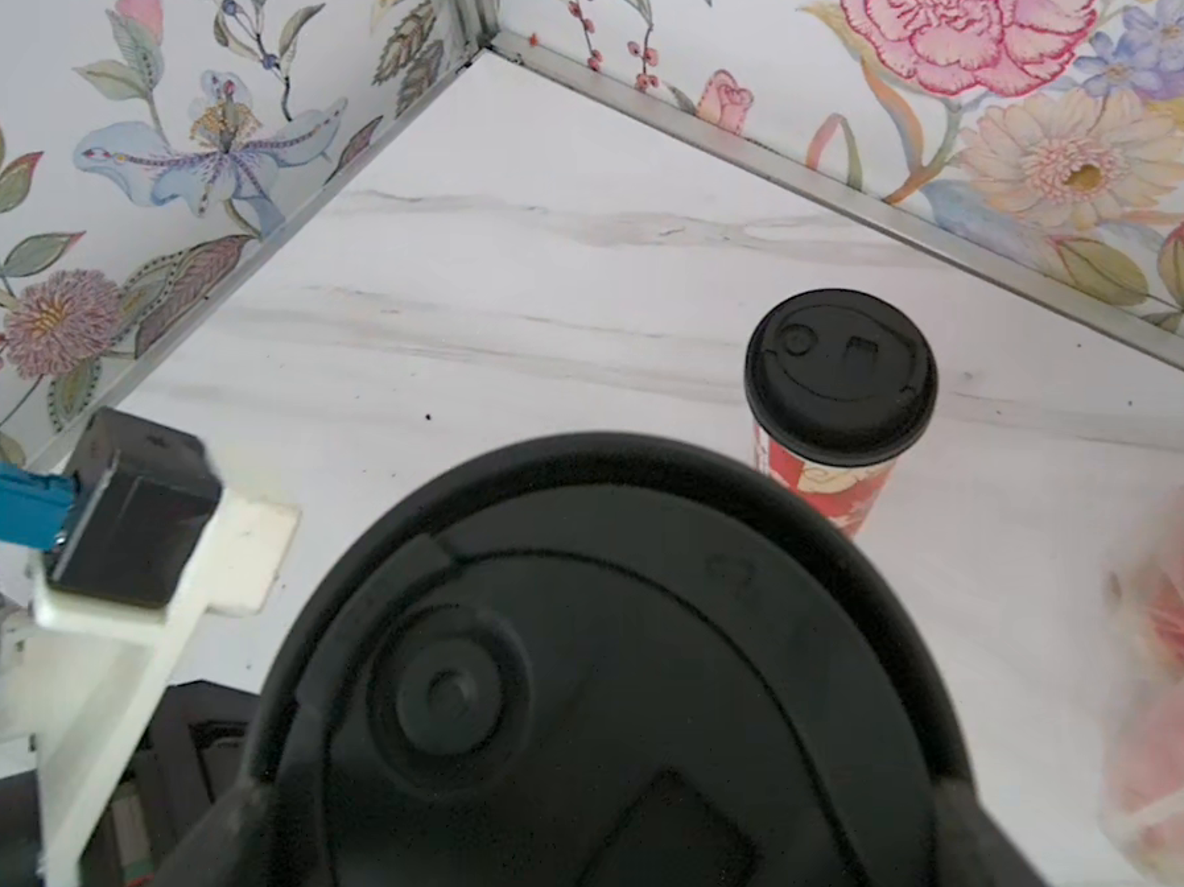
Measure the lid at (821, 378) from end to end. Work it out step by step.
Physical span ~ 8.5 cm
Edges: (745, 378), (936, 378)
Span in pixels = 936 - 745 = 191 px
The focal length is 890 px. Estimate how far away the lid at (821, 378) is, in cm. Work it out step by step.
Distance from the camera = focal length * physical span / span in pixels = 890 * 8.5 / 191 = 39.6 cm
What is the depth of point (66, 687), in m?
0.205
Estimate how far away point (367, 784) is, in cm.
8.3
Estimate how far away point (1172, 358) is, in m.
0.604
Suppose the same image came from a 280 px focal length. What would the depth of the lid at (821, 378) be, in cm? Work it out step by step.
Distance from the camera = focal length * physical span / span in pixels = 280 * 8.5 / 191 = 12.5 cm
